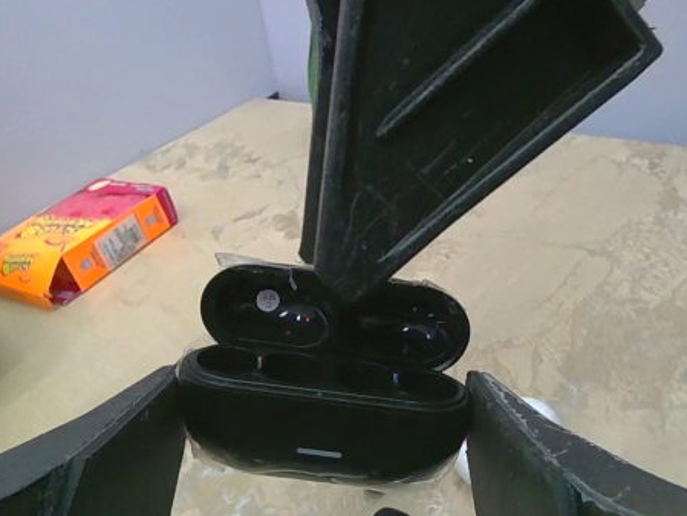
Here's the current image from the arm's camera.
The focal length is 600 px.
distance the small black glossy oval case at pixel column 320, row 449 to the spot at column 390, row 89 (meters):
0.077
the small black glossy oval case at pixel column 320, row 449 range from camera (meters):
0.127
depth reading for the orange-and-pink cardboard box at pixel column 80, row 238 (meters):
0.543
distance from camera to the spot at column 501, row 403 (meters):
0.121
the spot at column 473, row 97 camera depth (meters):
0.124
